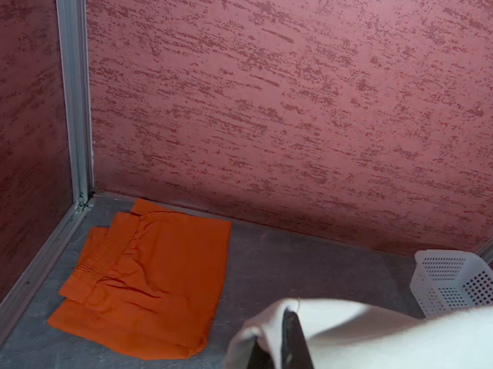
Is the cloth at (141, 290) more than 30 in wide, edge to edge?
no
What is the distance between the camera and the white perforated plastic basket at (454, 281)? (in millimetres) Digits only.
869
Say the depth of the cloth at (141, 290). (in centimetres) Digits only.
54.9
